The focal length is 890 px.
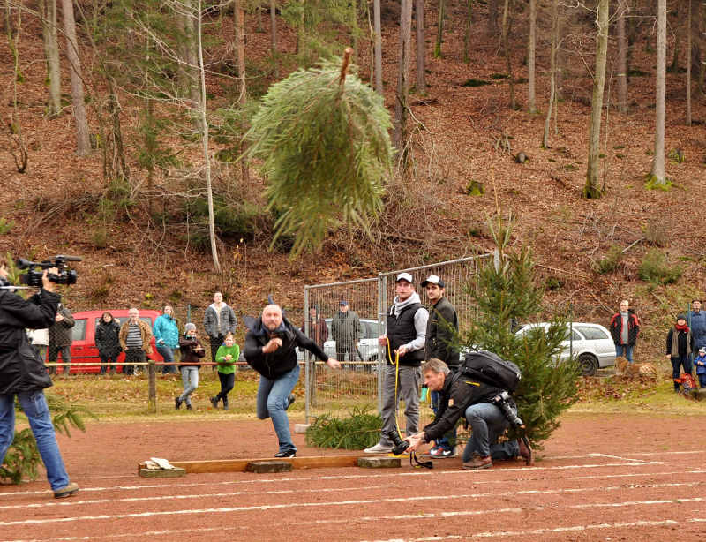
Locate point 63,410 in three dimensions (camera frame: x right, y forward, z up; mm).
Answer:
(-3073, 9391, -1474)

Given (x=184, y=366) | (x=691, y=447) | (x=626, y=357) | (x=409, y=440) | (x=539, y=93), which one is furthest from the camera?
(x=539, y=93)

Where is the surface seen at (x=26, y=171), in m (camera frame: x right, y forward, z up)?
(-11.98, 32.53, 3.65)

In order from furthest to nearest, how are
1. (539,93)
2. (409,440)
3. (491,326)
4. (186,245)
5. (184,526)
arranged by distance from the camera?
(539,93) → (186,245) → (491,326) → (409,440) → (184,526)

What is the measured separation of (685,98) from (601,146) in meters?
11.4

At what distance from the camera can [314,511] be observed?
690cm

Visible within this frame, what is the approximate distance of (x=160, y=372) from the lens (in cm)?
2083

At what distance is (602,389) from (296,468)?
1376 centimetres

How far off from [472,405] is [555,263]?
22.6 meters

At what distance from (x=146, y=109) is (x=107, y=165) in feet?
9.92

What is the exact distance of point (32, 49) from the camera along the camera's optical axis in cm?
4375

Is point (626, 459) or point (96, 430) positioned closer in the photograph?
point (626, 459)

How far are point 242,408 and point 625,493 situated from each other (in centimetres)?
1171

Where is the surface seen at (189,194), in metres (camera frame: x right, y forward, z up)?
(-5.45, 29.47, 2.54)

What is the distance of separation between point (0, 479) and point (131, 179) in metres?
22.7

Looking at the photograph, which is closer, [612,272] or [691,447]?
[691,447]

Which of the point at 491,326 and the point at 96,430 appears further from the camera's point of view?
the point at 96,430

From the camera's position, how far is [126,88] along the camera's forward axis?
1171 inches

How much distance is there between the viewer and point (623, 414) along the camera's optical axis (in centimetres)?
1789

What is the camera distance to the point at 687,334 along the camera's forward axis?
68.3 feet

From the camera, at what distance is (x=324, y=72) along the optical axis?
5.30m

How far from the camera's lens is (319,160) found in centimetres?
531

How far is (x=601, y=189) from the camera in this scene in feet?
121
